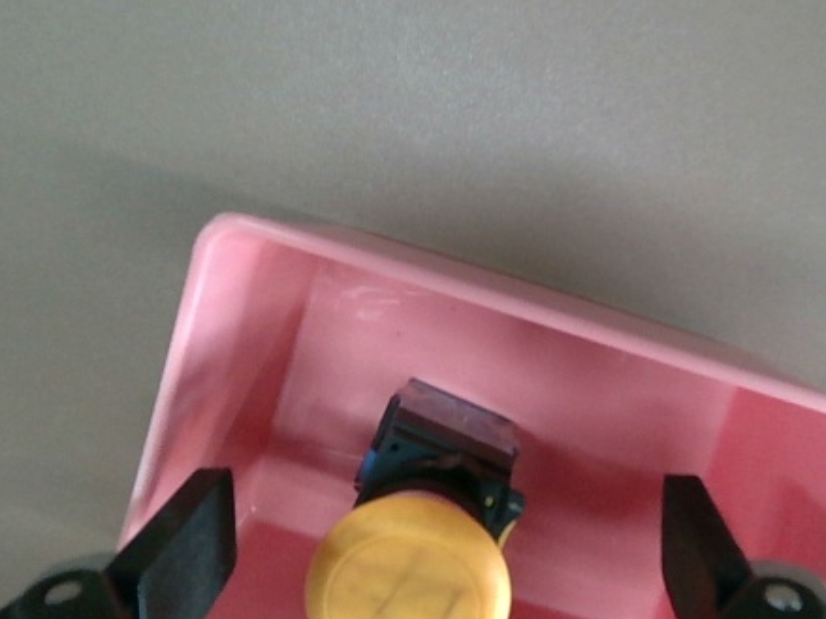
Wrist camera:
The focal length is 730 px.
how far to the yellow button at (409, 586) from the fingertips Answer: I'd put it at 0.032 metres.
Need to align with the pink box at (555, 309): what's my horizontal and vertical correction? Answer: 0.022 metres to the right and 0.043 metres up in the gripper's own frame.
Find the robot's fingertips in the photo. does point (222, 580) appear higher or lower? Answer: Point (222, 580) is lower in the photo.
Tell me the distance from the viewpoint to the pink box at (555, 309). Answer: About 0.153 metres.
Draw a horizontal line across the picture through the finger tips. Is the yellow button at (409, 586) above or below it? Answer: In the picture, the yellow button at (409, 586) is below the finger tips.
